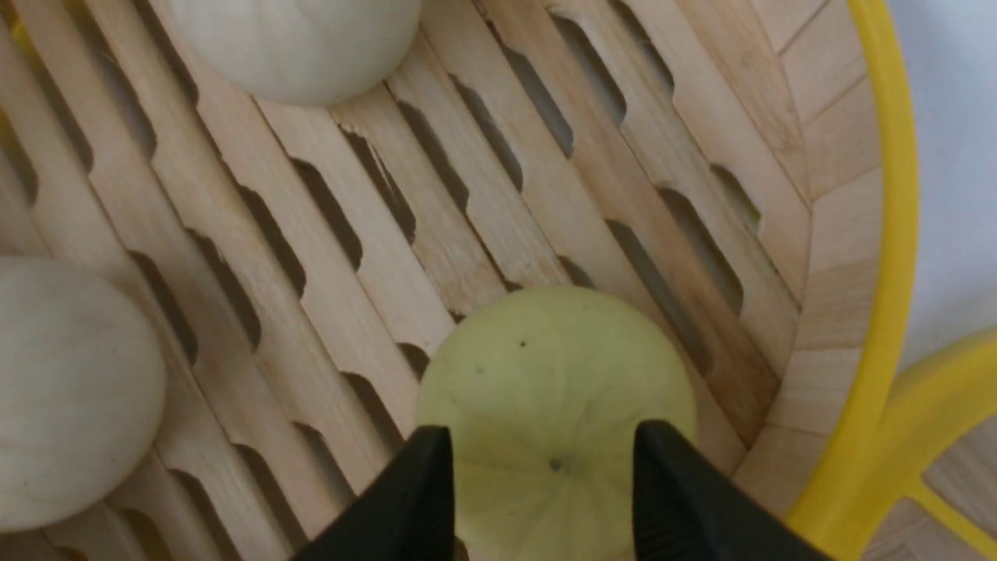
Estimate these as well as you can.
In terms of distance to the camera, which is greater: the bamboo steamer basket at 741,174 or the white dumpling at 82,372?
The bamboo steamer basket
